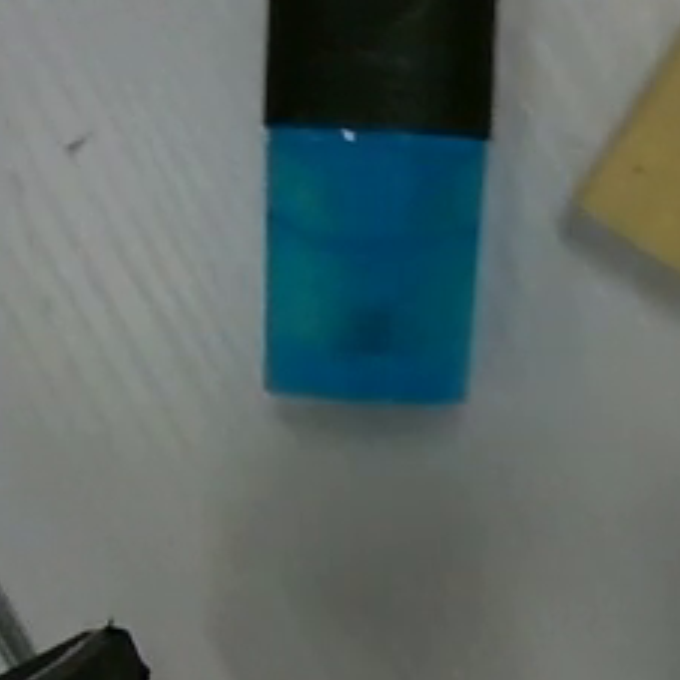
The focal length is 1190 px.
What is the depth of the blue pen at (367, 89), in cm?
13.4
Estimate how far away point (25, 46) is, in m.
0.149
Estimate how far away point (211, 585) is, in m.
0.167
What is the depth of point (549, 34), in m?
0.144
